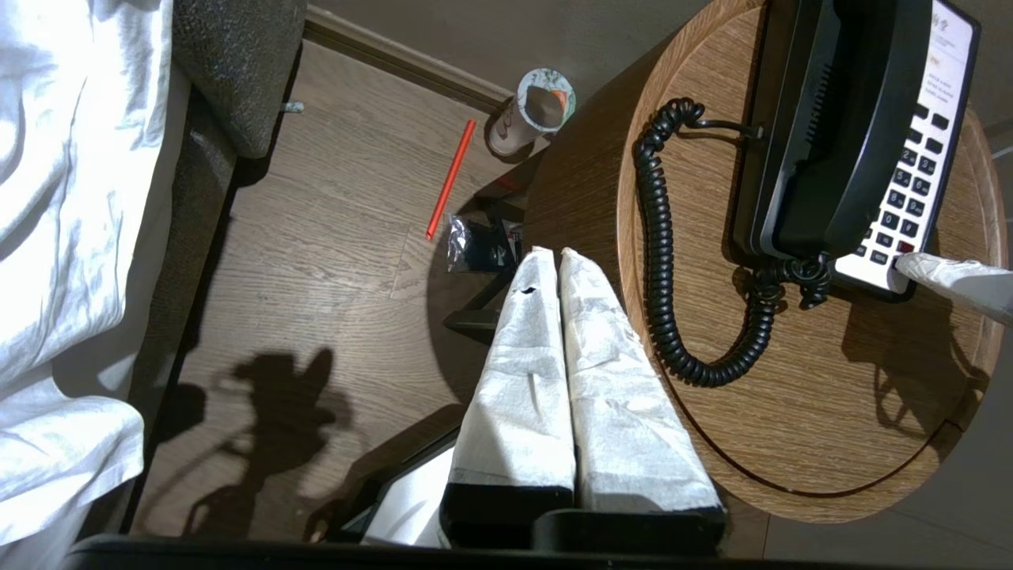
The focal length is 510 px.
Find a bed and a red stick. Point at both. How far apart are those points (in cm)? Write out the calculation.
Bed: at (70, 237), depth ≈ 26.1 cm
Red stick: at (451, 180), depth ≈ 91.9 cm
Difference across the image ≈ 21.2 cm
Depth difference = 91.9 - 26.1 = 65.8 cm
Distance = √(difference across the image² + depth difference²) = √(21.2² + 65.8²) = 69.1 cm
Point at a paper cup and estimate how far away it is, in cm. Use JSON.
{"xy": [539, 112], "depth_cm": 79.3}
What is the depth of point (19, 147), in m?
0.234
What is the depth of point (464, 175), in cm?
93.4
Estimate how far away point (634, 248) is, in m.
0.316
